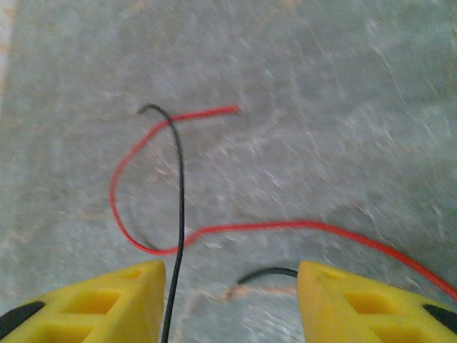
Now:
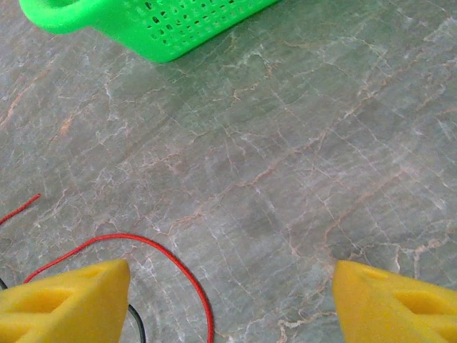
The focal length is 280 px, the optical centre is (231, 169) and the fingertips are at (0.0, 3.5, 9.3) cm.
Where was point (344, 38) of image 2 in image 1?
out of view
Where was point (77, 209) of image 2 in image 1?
[298, 157]
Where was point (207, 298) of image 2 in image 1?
out of view
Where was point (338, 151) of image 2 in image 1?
out of view
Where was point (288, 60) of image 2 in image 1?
out of view
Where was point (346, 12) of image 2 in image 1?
out of view
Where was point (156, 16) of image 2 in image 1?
out of view
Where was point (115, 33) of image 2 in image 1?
out of view
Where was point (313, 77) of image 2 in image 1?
out of view
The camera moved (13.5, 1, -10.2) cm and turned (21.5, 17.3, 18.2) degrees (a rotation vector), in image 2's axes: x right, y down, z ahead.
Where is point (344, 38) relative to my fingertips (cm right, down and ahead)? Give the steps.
Same point in image 1: out of view, so can't triangulate
Depth ≈ 19.5 cm
Right of the camera ≈ 8.0 cm
Down from the camera ≈ -9.2 cm
From the fingertips = (right, down, depth) - fingertips = (8.0, -9.2, 19.5) - (0.0, 3.5, 9.3) = (8.0, -12.7, 10.2) cm
Between the fingers? no
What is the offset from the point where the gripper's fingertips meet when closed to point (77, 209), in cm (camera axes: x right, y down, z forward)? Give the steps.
Same point in image 1: (298, 157)
Lens distortion: small
Corrected for the turn = (298, 157) rotated by (-21.5, -17.3, -18.2) degrees = (224, 256)
Shift in x = 224 - 77 = 147 px
Pixels from centre = 224 - 231 = -7 px
Depth = (focal length * move right - pixels from centre * move ahead) / shift = (280 * 13.5 - (-7) * (-10.2)) / 147 = (3780 - 71.4) / 147 = 3708.6 / 147 = 25.2 cm
Right of the camera = (x - centre x) * depth / focal length = (77 - 231) * 25.2 / 280 = -13.9 cm
Down from the camera = (y - centre y) * depth / focal length = (209 - 169) * 25.2 / 280 = 3.6 cm
From the fingertips = (right, down, depth) - fingertips = (-13.9, 3.6, 25.2) - (0.0, 3.5, 9.3) = (-13.9, 0.1, 15.9) cm
Between the fingers? no
